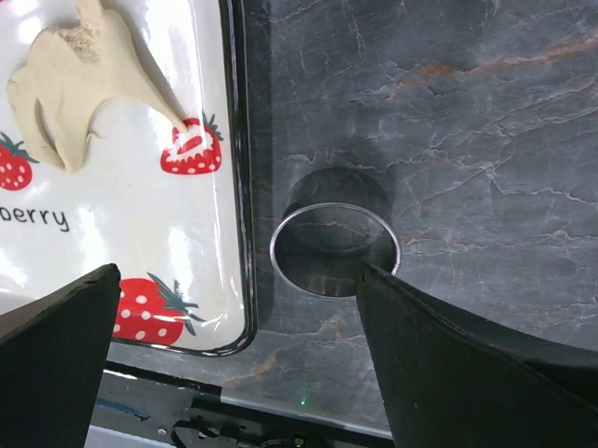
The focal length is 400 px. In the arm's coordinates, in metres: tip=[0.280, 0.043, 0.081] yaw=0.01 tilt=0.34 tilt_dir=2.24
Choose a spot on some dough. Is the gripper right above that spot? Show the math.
Dough: pixel (81, 70)
Where the gripper would land: (270, 174)
Offset right in the picture ~ -0.086 m
Offset up in the picture ~ 0.053 m
Picture right, in the arm's axes = (cos(yaw), sin(yaw)) = (cos(0.01), sin(0.01)) = (1.000, 0.010)
Picture up, in the arm's axes = (-sin(yaw), cos(yaw)) = (-0.010, 1.000)
Move = offset right * picture right + offset up * picture up = -0.086 * (1.000, 0.010) + 0.053 * (-0.010, 1.000) = (-0.087, 0.052) m
New position = tip + move = (0.280, 0.043) + (-0.087, 0.052) = (0.193, 0.095) m
Distance to move = sqrt((-0.087)**2 + 0.052**2) = 0.101 m
Lined up (within 0.02 m)? 0.101 >= 0.02, so no
